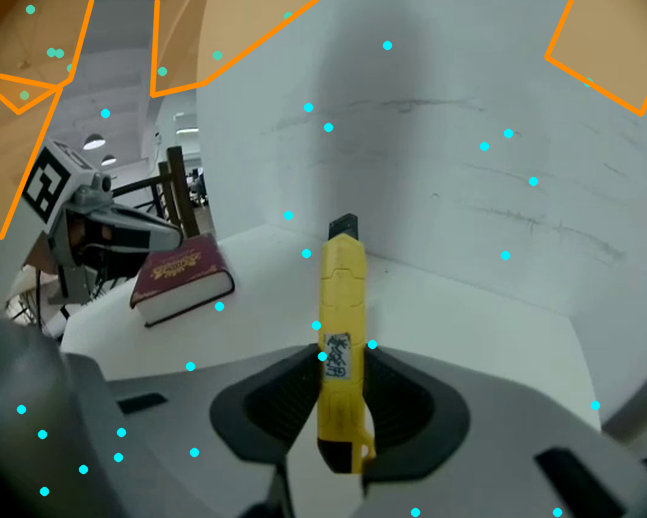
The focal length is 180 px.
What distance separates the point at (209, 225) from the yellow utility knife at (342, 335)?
397.3 cm
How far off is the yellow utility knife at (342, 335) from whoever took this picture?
10.4 cm
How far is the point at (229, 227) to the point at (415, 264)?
83.5 cm
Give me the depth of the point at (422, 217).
28.6 cm
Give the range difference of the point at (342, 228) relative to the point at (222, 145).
-49.7 cm
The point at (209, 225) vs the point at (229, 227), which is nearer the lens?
the point at (229, 227)
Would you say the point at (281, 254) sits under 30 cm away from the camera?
no
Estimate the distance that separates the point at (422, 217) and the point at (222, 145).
77.8 cm
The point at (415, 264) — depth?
32.7 cm
